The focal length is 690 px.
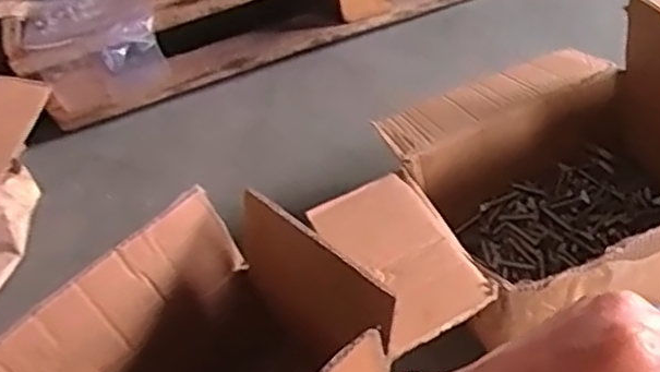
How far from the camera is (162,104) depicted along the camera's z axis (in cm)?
126.5

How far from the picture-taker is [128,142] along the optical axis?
1.242 metres

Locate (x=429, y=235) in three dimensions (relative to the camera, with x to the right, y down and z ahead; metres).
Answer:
(0.108, 0.053, 0.750)

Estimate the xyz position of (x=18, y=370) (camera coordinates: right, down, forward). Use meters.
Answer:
(-0.248, 0.149, 0.663)

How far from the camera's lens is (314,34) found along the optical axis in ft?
4.196

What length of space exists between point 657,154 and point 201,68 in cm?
78.8

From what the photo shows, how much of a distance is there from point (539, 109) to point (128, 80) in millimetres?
703

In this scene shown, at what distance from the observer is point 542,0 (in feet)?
4.193

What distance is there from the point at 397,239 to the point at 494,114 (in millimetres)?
218

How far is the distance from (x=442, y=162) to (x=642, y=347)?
67.7cm

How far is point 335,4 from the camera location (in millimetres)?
1247

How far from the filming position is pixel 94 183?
3.793 feet

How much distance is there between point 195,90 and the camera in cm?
127.0

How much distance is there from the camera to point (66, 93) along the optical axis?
1194mm

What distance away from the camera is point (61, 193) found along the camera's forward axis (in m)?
1.138

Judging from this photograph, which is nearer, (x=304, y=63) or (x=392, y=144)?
(x=392, y=144)

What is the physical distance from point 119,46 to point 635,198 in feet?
2.599

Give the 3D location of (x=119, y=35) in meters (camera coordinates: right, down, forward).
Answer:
(-0.310, -0.233, 1.135)

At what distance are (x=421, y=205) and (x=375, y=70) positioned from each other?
55.7cm
